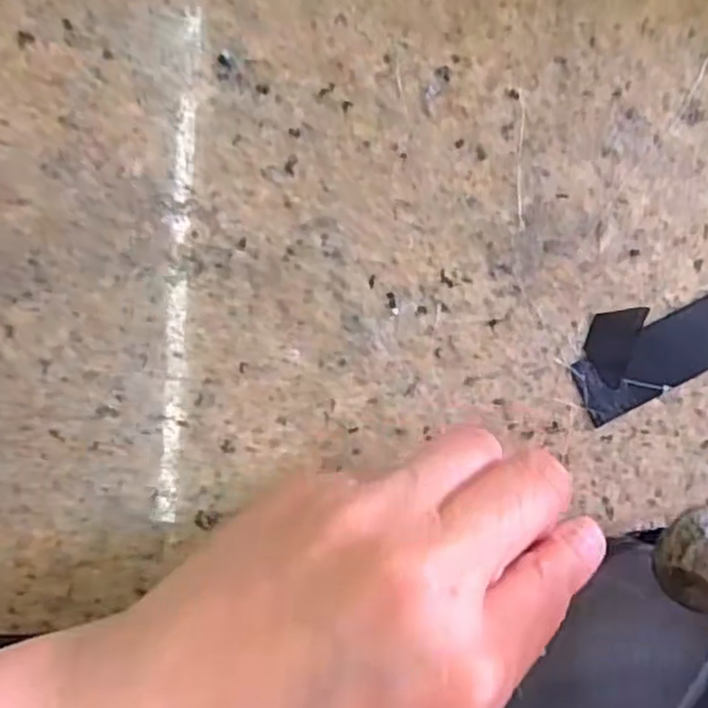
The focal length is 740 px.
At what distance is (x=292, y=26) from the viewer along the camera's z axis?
0.210 meters

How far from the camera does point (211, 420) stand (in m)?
0.211

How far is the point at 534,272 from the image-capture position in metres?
0.210

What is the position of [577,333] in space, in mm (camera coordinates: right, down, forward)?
(66, -6, 211)

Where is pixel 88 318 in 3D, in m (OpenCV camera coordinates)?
(-0.070, -0.010, 0.211)

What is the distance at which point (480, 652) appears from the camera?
137mm

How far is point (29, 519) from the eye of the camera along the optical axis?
0.692 ft

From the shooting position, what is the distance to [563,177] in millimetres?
211

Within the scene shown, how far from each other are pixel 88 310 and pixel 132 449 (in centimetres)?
3.9

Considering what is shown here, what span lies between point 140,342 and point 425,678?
0.400 feet

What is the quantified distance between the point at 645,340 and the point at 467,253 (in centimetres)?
5.9

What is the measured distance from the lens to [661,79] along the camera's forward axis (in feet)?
0.692

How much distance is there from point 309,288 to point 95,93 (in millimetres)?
76

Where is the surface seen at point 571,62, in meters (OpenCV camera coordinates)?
(0.064, -0.085, 0.211)

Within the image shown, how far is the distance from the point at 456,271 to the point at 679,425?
0.269 feet

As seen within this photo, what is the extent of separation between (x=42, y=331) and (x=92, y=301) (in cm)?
1.5

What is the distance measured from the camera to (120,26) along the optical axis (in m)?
0.210

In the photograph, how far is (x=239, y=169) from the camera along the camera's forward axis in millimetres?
210
